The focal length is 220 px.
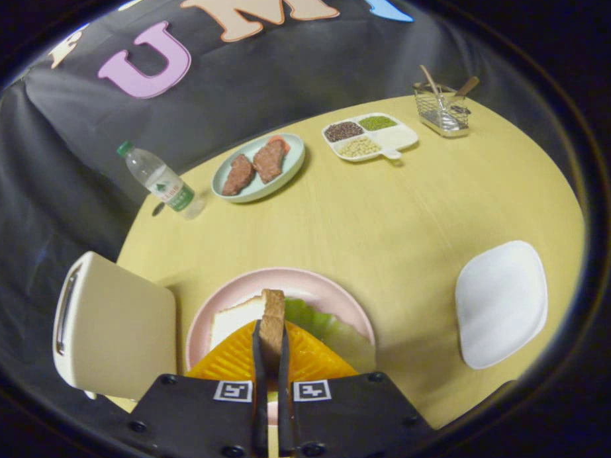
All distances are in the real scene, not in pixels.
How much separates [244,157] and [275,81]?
0.968 ft

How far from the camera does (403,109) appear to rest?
0.420 metres

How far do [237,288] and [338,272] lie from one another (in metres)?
0.122

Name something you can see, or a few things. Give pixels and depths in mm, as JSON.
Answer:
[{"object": "toaster slice", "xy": [273, 316], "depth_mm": 126}]

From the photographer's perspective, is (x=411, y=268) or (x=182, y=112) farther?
(x=182, y=112)

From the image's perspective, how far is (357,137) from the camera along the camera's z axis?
363mm

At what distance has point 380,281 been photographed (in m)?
0.216

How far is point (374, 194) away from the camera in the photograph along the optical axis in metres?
0.293

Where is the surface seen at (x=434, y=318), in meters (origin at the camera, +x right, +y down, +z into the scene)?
(0.132, 0.097, 0.169)

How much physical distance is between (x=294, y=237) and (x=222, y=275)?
121 millimetres

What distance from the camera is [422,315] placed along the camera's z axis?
176mm

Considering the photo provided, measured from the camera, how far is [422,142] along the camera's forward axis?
325 mm

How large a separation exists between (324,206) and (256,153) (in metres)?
0.264

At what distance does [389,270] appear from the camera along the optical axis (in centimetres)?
22.0

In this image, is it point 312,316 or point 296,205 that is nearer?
point 312,316

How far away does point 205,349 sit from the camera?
195 millimetres

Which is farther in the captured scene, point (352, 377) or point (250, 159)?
point (250, 159)

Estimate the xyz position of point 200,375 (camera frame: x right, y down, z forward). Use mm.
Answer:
(-43, 74, 66)
